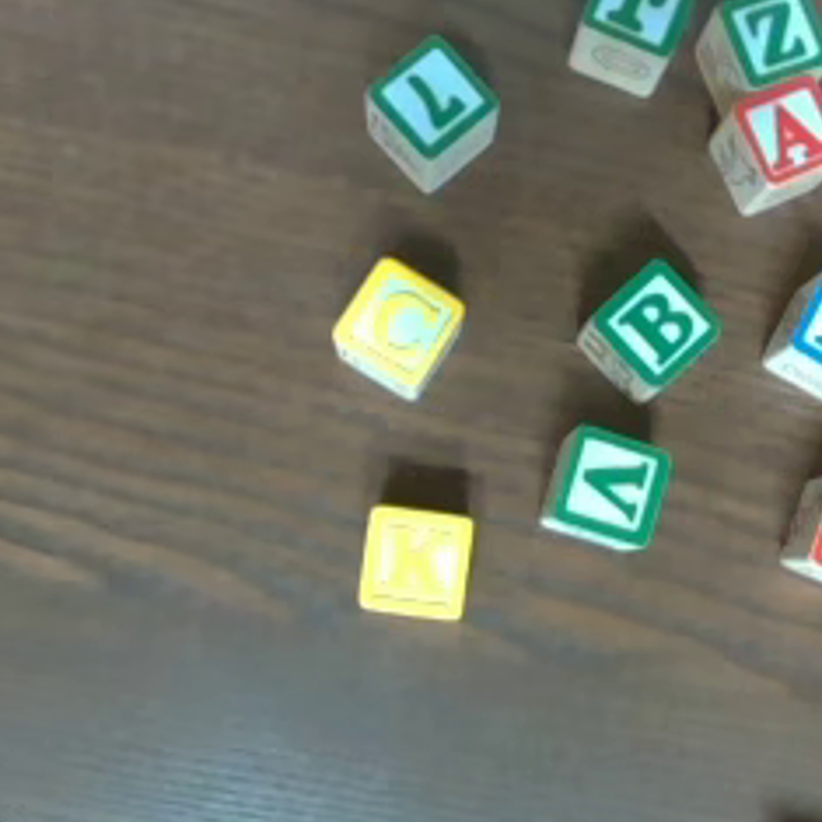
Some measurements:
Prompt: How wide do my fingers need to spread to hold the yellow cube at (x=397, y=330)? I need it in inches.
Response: 1.3 in

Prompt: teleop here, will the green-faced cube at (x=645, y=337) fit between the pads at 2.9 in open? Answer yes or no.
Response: yes

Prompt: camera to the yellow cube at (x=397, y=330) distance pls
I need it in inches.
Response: 13.3 in

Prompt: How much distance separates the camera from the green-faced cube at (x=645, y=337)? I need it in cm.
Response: 34.3 cm

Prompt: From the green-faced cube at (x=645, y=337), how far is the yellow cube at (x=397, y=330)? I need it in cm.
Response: 7.4 cm

